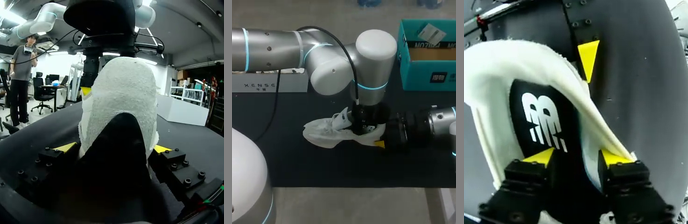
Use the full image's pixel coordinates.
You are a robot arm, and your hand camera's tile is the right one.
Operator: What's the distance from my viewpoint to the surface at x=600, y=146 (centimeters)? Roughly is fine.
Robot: Approximately 11 centimeters
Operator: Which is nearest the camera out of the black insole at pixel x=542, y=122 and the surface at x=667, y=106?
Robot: The black insole at pixel x=542, y=122
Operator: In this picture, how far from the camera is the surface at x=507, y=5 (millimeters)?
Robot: Approximately 97 millimeters
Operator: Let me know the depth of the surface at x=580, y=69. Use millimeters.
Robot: Approximately 133 millimeters
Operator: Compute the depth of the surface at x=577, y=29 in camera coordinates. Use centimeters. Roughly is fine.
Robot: Approximately 11 centimeters
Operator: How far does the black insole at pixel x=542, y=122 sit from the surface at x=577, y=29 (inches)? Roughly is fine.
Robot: Approximately 3 inches
